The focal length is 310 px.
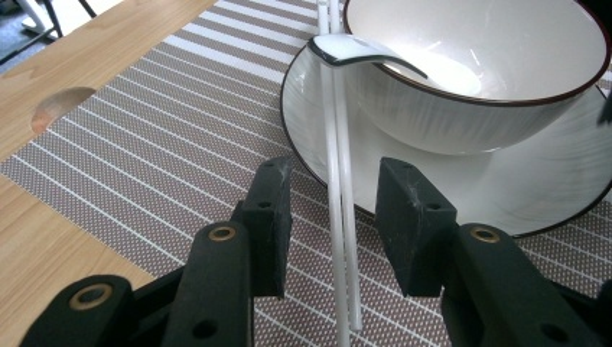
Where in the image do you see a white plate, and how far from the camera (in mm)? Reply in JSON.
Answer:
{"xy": [549, 190], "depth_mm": 157}

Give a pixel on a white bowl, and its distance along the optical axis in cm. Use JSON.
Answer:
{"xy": [468, 80], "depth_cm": 17.7}

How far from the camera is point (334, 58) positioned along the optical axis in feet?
0.341

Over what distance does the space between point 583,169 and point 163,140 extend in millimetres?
238

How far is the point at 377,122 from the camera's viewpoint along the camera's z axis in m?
0.155

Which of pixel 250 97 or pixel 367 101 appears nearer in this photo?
pixel 367 101

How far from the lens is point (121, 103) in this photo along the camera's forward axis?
0.227 meters

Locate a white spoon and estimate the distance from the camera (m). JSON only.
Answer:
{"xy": [361, 54], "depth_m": 0.110}

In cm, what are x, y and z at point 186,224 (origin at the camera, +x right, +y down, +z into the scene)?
(-6.5, 2.8, 17.1)

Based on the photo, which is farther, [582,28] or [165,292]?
[582,28]

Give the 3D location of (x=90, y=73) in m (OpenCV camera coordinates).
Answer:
(-0.173, -0.081, 0.249)

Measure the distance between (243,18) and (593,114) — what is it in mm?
267

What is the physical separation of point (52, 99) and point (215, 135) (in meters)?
0.138

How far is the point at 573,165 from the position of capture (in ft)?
0.528

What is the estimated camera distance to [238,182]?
0.185m

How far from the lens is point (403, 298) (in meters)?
0.146

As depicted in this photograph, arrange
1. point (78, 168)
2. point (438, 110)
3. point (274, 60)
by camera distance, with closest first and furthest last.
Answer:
1. point (438, 110)
2. point (78, 168)
3. point (274, 60)

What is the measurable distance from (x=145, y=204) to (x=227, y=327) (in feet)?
0.504

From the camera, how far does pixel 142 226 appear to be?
17.1 cm

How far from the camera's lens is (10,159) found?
0.202m
